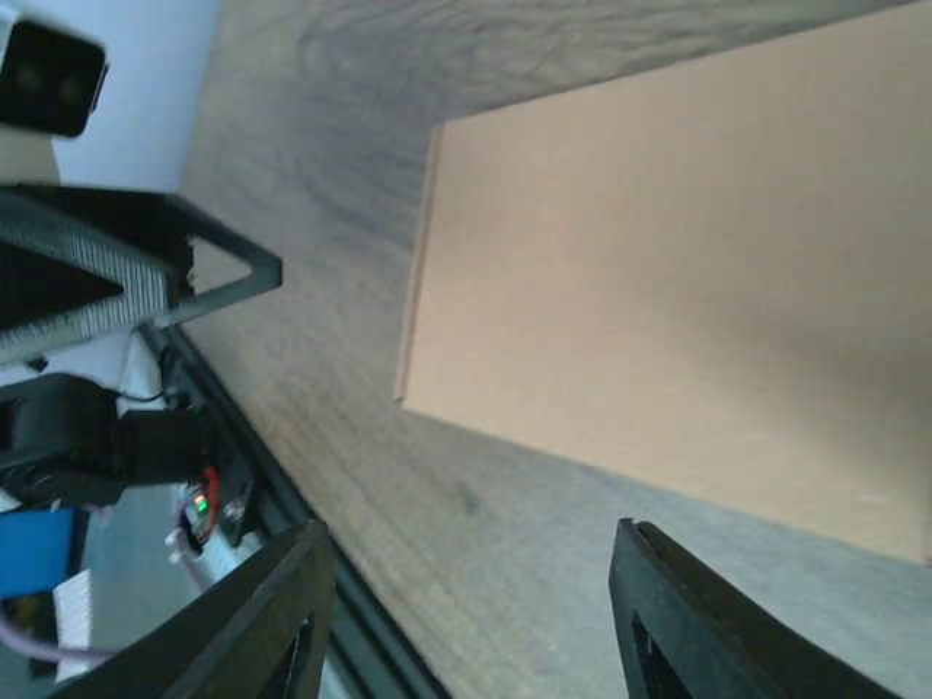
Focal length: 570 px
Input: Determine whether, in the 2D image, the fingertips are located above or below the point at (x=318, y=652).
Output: The fingertips appear above the point at (x=318, y=652) in the 2D image.
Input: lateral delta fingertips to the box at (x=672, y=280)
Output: Roughly 7.0 centimeters to the right.
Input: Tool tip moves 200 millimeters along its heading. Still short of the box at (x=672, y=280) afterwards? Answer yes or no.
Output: No
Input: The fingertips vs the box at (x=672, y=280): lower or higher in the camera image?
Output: In the camera image, the fingertips appear lower than the box at (x=672, y=280).
